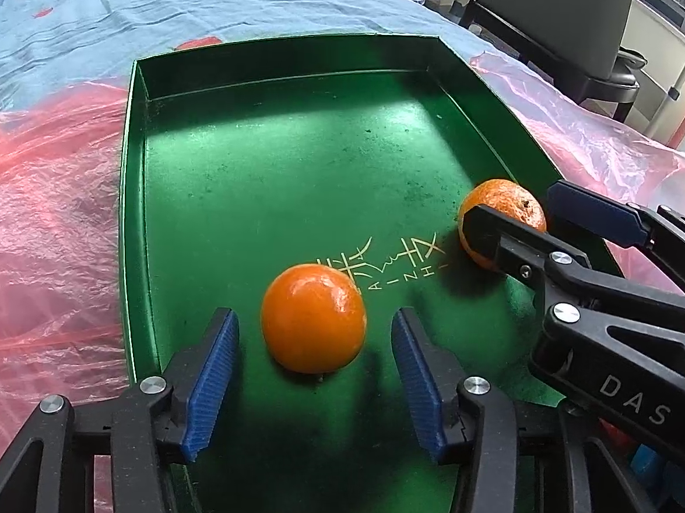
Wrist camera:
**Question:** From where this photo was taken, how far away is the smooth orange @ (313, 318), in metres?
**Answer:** Roughly 0.109 metres

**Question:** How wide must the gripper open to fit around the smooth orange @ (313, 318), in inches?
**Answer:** Roughly 1.4 inches

